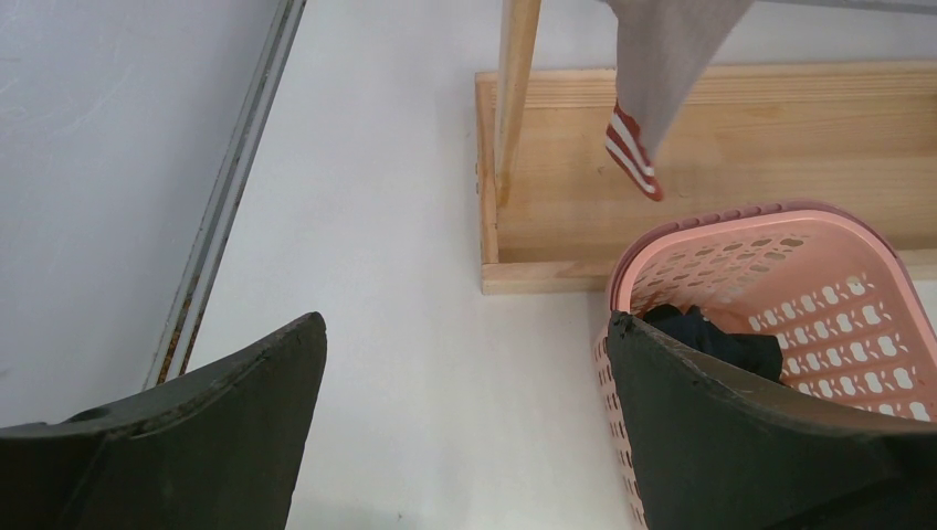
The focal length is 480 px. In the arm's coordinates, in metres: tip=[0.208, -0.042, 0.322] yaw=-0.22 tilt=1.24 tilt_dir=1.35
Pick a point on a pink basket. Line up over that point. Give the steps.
Pink basket: at (789, 271)
Spot straight below the gripper: (473, 402)
Gap right in the picture ≈ 0.253 m
Gap up in the picture ≈ 0.090 m
Picture right, in the arm's axes = (cos(yaw), sin(yaw)) = (cos(-0.22), sin(-0.22)) = (0.976, -0.218)
Picture up, in the arm's axes = (-sin(yaw), cos(yaw)) = (0.218, 0.976)
Move = gap right × picture right + gap up × picture up = 0.253 × (0.976, -0.218) + 0.090 × (0.218, 0.976) = (0.267, 0.033) m
Target = tip + move = (0.208, -0.042) + (0.267, 0.033) = (0.475, -0.009) m
Distance to move = √(0.267² + 0.033²) = 0.269 m
Lined up before moving (within 0.02 m)? 0.269 ≥ 0.02, so no
